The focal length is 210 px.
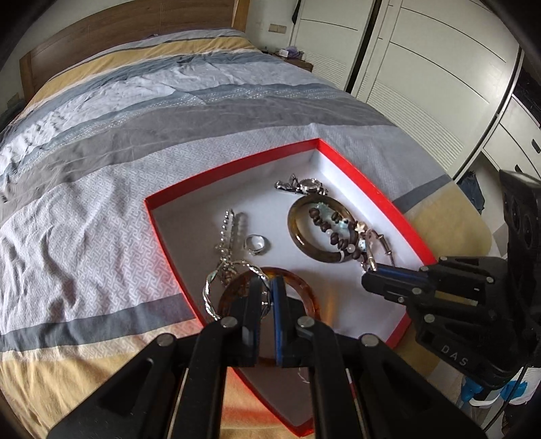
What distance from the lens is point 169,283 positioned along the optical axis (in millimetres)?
151

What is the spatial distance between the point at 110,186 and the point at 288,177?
21.1 cm

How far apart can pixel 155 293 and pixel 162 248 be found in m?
0.05

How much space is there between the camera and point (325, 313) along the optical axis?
157 millimetres

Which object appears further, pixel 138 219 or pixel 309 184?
pixel 309 184

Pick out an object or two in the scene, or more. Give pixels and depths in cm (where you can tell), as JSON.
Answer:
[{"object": "twisted silver hoop", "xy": [210, 297]}, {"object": "box", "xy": [372, 189], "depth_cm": 20.4}]

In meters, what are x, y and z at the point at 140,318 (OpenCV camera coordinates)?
(-0.100, 0.072, 0.129)

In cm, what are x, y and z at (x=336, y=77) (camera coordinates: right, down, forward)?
(50.7, -110.9, 117.7)

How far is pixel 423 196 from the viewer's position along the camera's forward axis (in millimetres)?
267

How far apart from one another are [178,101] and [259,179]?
28.9 cm

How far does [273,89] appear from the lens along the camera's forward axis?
430 mm

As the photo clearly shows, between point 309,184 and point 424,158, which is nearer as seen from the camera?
point 309,184

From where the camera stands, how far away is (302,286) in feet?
0.51

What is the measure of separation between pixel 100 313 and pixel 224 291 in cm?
11.5

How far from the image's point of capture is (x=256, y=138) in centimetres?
26.4

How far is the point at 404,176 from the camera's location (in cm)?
28.4

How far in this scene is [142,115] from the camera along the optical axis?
0.29 meters
